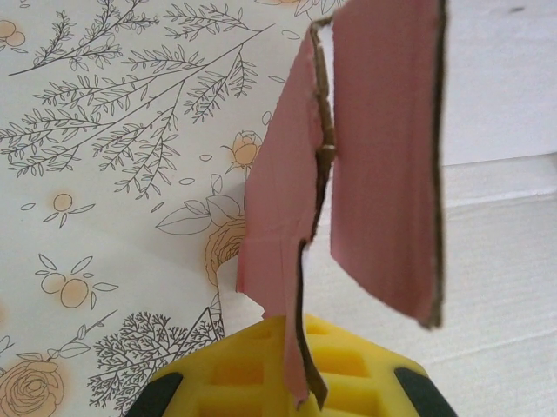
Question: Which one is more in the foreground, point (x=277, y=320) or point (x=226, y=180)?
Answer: Point (x=277, y=320).

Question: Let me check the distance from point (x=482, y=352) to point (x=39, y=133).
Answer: 9.9 inches.

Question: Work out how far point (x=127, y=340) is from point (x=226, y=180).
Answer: 3.4 inches.

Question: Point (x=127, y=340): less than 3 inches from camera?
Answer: No.

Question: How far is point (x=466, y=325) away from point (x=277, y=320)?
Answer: 5.6 inches.

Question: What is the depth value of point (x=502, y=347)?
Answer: 7.2 inches.

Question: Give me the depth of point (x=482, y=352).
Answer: 7.1 inches.

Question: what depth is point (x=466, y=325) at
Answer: 7.1 inches.

